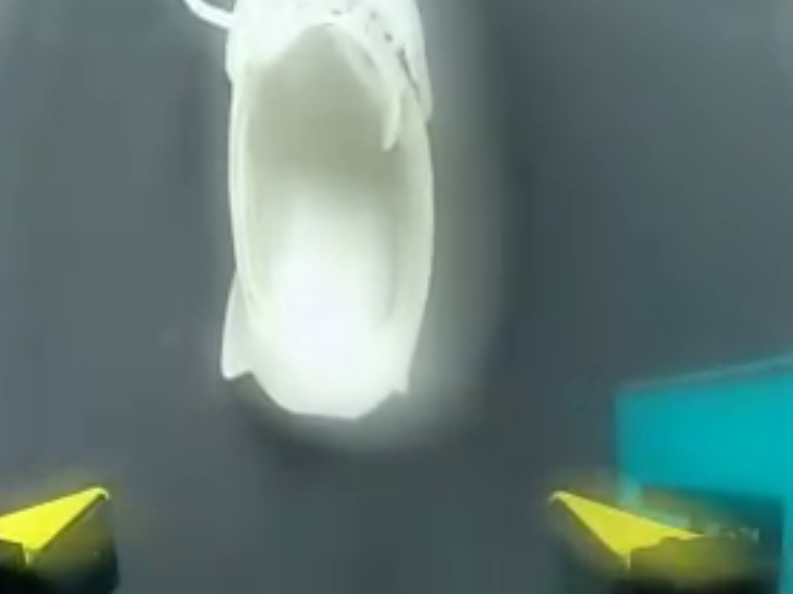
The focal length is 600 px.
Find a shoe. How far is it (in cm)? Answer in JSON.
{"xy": [320, 32], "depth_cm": 20.2}
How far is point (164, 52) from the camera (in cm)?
32.8
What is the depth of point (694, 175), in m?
0.347
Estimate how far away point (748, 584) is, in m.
0.064
